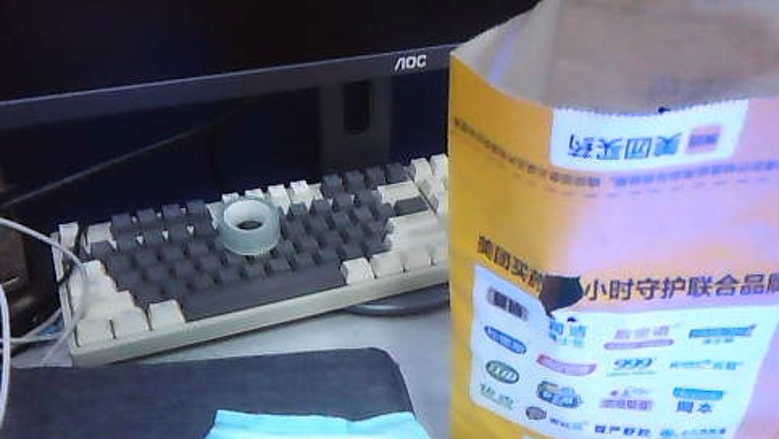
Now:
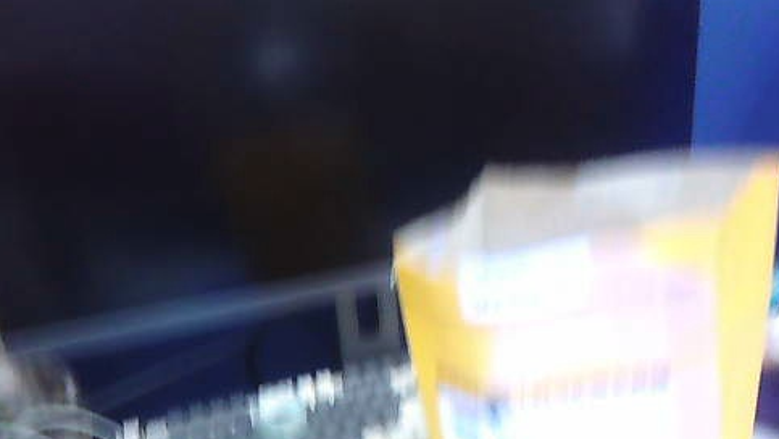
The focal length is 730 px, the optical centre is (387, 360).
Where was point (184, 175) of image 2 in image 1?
out of view
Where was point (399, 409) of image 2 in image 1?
[387, 222]
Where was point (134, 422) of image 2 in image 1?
[72, 213]
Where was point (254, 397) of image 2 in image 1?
[216, 191]
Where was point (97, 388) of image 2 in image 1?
[22, 170]
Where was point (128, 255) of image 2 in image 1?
[53, 0]
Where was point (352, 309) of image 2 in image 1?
[339, 92]
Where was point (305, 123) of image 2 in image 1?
out of view
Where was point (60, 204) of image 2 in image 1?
out of view
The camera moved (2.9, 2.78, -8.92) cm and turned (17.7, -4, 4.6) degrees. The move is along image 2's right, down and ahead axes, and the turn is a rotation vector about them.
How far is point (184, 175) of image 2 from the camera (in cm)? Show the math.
Same point in image 1: out of view, so can't triangulate
Estimated depth ≈ 53.1 cm
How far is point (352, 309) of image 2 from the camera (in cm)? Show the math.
Same point in image 1: (339, 92)
Lens distortion: small
With the camera's turn undone = (339, 92) rotated by (-17.7, 4, -4.6) degrees = (380, 331)
Disparity in x = 380 − 352 = 28 px
Pixels from centre = 380 − 387 = -7 px
Depth = (focal length × move right − pixels from centre × move ahead) / disparity = (730 × 2.9 − (-7) × (-8.92)) / 28 = (2117 − 62.44) / 28 = 2054.56 / 28 = 73.4 cm
